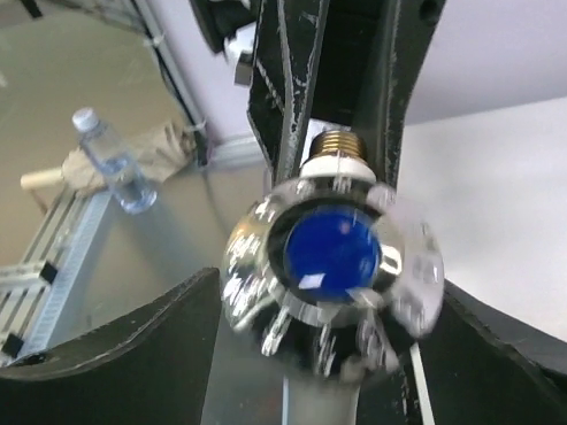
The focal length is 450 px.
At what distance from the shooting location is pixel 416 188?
25.47 inches

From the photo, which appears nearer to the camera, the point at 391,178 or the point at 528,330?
the point at 528,330

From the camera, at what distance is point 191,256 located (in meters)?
0.669

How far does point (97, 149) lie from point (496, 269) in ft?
1.909

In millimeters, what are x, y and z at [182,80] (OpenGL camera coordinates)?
(-164, 214, -753)

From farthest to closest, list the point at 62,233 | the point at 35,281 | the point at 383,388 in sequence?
the point at 62,233
the point at 35,281
the point at 383,388

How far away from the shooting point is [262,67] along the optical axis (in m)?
0.193

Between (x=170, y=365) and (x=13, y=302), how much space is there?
0.703m

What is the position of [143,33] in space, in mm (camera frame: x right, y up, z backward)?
(-208, 267, -694)

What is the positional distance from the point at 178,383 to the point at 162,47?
68.5cm

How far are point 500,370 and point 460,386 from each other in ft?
0.082

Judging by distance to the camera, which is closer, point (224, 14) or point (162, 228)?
point (224, 14)

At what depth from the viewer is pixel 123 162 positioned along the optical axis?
730 millimetres

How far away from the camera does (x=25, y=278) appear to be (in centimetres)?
69.5

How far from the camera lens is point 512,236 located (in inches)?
21.41

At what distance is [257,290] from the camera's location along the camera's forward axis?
0.295 feet

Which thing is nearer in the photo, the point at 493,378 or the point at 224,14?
the point at 493,378

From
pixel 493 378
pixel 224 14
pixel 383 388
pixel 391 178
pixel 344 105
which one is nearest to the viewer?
pixel 493 378

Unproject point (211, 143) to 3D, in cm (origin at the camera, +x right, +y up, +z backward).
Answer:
(-13.1, 12.6, -83.7)

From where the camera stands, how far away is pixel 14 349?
612 mm

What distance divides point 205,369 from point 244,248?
0.061 meters

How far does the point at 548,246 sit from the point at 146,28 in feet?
2.070

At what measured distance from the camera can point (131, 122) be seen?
979 mm
